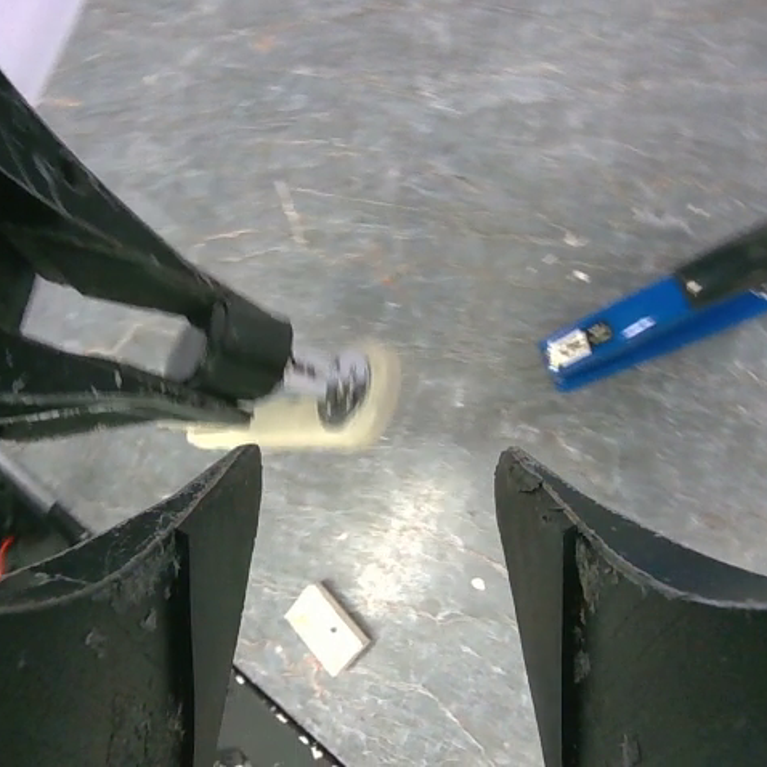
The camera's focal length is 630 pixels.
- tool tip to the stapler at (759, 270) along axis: 0.151 metres
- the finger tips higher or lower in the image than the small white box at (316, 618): Higher
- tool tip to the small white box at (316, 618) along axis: 0.065 metres
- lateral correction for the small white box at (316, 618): Left
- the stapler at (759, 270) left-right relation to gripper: Right
